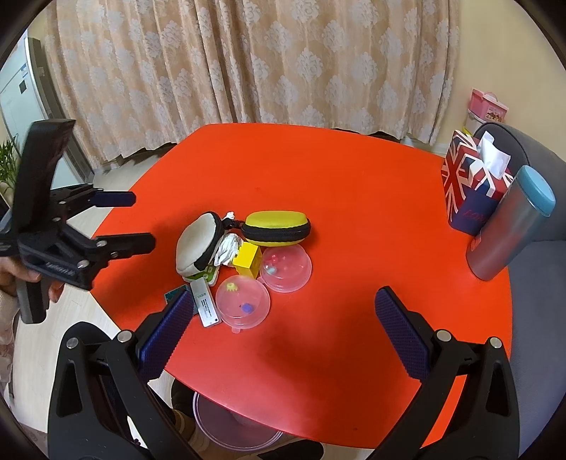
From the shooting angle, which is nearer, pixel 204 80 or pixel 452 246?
pixel 452 246

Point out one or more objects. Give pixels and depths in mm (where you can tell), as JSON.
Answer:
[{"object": "clear bin", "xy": [234, 425]}, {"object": "curtain", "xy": [248, 63], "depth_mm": 865}, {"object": "crumpled white tissue", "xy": [228, 249], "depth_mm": 239}, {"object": "clear lids", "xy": [244, 301]}]

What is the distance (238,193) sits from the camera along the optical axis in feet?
1.137

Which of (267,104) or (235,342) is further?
(267,104)

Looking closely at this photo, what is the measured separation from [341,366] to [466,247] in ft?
0.810

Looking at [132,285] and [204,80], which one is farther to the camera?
[204,80]

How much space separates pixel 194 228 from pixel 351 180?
9.92 inches

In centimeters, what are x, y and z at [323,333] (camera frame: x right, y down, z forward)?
(4.1, 10.7, 20.2)

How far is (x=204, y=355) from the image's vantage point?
0.637ft

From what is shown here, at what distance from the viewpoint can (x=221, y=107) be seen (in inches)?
40.68

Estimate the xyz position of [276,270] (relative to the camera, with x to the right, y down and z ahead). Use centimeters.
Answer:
(-0.8, 4.6, 23.8)

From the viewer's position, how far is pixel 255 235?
228 millimetres

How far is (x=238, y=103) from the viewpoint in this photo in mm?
1026

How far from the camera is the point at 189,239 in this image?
260mm

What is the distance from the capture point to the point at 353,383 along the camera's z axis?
16.4cm

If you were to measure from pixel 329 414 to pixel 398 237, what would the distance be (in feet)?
0.755

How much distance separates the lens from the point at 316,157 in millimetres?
390

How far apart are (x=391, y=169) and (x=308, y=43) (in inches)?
33.39
